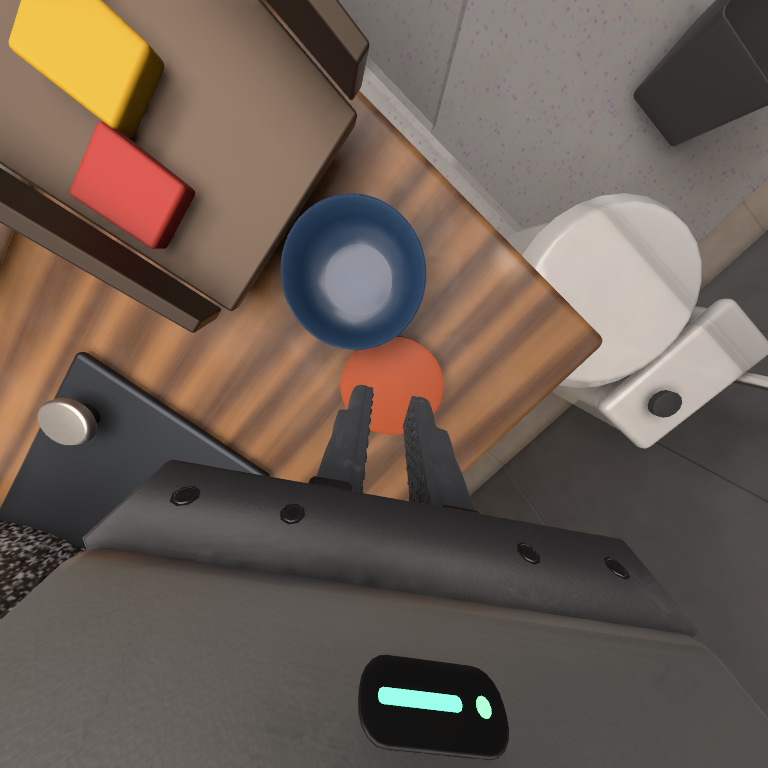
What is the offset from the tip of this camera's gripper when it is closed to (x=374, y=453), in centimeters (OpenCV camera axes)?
(-1.4, 7.0, 17.2)

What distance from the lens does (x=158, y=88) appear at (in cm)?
17.3

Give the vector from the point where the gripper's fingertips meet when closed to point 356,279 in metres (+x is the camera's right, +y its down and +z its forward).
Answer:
(-0.029, -0.112, 0.109)

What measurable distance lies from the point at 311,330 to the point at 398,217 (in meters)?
0.114

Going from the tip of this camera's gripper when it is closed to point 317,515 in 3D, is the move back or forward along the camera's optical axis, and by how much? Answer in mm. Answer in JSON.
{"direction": "back", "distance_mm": 97}

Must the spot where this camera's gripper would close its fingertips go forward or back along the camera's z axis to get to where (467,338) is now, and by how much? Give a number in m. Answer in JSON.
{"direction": "forward", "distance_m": 0.130}

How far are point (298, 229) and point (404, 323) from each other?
11.3 centimetres

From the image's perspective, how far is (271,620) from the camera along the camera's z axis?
0.126 feet

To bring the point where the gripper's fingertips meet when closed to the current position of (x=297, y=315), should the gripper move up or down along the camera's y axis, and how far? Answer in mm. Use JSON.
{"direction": "up", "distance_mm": 71}

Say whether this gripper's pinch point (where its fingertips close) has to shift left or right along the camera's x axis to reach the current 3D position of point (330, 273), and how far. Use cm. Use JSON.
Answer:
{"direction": "left", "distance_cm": 5.4}

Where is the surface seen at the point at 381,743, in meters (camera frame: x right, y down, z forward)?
(0.000, 0.040, 0.030)

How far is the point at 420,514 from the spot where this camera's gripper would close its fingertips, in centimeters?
9.2

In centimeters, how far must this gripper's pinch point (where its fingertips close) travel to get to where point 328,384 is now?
16.1

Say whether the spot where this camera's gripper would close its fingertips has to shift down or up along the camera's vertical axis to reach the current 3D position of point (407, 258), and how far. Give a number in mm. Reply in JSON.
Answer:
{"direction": "up", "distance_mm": 124}

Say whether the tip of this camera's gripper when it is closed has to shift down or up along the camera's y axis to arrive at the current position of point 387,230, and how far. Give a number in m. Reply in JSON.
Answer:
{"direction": "up", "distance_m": 0.146}

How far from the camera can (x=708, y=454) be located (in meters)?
0.758

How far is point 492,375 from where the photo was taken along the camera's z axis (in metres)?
0.293

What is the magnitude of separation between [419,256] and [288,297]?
0.114m

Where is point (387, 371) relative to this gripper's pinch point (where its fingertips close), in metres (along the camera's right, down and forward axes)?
(0.001, -0.026, 0.132)

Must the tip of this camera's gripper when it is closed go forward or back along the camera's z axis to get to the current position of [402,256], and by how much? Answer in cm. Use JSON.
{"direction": "forward", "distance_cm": 9.5}
